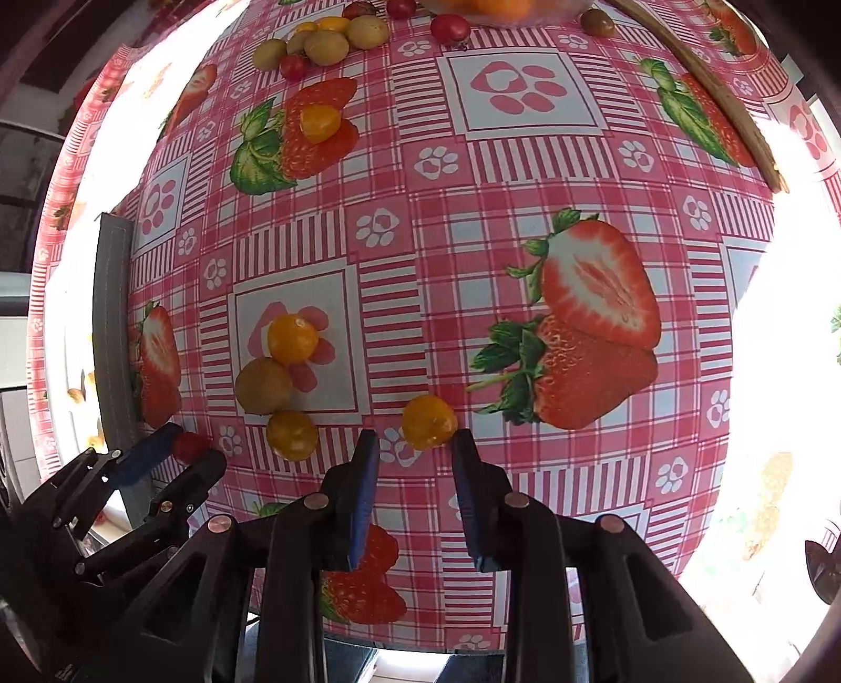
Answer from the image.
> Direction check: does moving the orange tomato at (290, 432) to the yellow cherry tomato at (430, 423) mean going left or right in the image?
Right
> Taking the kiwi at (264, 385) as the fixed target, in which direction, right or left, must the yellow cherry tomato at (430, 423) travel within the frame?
Left
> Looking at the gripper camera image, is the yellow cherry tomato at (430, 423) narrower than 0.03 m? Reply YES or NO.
YES
